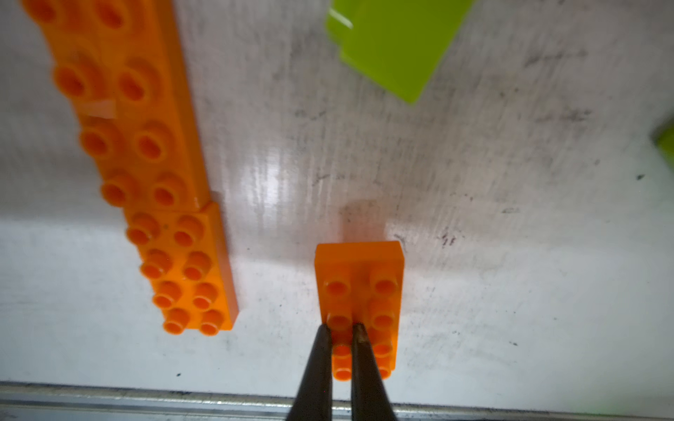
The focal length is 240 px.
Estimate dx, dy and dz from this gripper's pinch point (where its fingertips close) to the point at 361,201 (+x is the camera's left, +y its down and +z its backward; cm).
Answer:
(-0.8, -5.2, -0.7)

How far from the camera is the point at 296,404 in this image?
64 mm

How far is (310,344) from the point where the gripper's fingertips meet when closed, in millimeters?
55

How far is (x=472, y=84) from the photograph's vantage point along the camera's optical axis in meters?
0.085

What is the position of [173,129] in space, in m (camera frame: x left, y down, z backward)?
(0.053, -0.023, -0.074)

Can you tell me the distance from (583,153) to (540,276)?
62mm

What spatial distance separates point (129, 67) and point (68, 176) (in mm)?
57

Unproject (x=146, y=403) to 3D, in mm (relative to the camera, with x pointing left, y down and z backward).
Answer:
(130, 121, -155)

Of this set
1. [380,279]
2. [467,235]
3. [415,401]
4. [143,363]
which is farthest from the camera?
[415,401]

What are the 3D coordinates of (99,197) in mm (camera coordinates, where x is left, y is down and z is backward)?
(99, -3, -95)

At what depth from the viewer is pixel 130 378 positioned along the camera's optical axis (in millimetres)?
146

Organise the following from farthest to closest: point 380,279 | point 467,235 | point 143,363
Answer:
point 143,363 → point 467,235 → point 380,279

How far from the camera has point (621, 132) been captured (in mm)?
95

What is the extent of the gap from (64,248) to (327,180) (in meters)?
0.121

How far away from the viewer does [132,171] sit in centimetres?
7.8

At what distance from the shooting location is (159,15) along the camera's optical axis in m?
0.066

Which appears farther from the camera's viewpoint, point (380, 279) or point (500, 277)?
point (500, 277)

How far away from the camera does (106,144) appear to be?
7.2cm

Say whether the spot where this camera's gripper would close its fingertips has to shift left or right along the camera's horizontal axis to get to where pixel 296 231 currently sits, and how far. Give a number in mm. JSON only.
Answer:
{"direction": "left", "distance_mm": 22}

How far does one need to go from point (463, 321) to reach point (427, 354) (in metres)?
0.032

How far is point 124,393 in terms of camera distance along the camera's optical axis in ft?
0.508

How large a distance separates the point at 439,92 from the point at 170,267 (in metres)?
0.123

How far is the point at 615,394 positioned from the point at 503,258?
182mm

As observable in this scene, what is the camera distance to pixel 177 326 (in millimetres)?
111

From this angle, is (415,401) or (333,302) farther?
(415,401)

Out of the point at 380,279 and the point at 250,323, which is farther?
the point at 250,323

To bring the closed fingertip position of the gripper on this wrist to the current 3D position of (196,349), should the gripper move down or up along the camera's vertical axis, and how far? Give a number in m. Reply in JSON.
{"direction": "down", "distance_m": 0.028}
